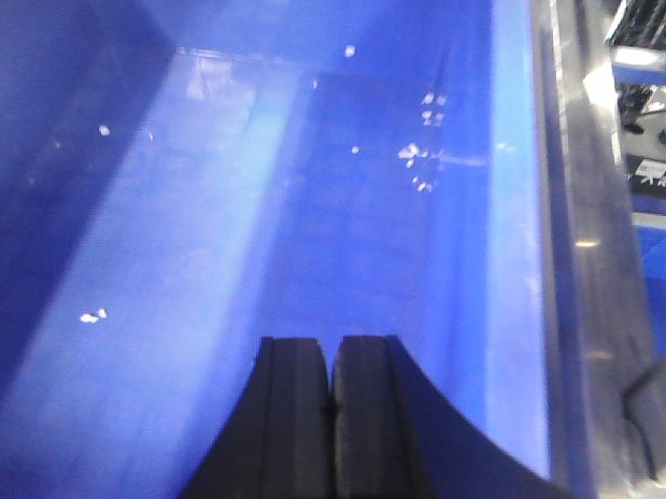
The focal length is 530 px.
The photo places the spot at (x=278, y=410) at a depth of 0.088 m.
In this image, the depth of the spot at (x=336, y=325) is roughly 0.362 m.
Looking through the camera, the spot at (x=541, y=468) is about 0.158 m away.
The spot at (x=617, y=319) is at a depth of 0.358 m.
